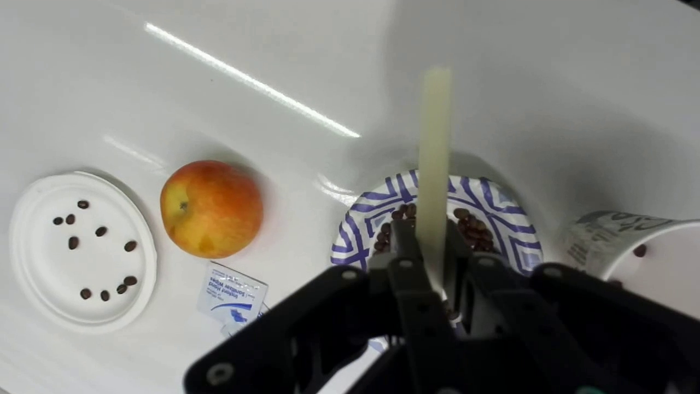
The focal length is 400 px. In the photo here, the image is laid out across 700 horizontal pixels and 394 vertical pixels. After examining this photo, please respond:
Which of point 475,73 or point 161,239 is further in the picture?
point 161,239

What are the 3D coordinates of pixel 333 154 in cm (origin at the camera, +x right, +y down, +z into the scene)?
(-1.5, -3.8, 32.8)

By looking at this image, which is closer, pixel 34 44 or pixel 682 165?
pixel 682 165

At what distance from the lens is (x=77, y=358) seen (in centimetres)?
41.0

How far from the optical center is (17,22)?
368mm

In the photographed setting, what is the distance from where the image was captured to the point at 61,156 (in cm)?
37.9

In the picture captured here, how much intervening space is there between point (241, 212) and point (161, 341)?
0.185m

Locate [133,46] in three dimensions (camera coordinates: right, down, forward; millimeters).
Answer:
(-191, -134, 349)

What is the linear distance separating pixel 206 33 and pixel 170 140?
0.318 feet

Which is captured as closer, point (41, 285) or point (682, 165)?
point (682, 165)

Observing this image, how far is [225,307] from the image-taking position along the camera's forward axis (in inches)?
14.42

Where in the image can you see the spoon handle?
(435, 148)

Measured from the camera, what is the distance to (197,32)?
33.6 centimetres

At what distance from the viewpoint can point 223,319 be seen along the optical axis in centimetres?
36.9

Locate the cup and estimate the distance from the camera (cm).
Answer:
(593, 243), 23.4 cm

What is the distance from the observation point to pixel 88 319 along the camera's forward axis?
0.390 meters

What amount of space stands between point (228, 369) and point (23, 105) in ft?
1.405

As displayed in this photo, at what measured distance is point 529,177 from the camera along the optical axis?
11.92 inches

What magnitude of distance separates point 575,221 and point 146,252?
1.175 ft
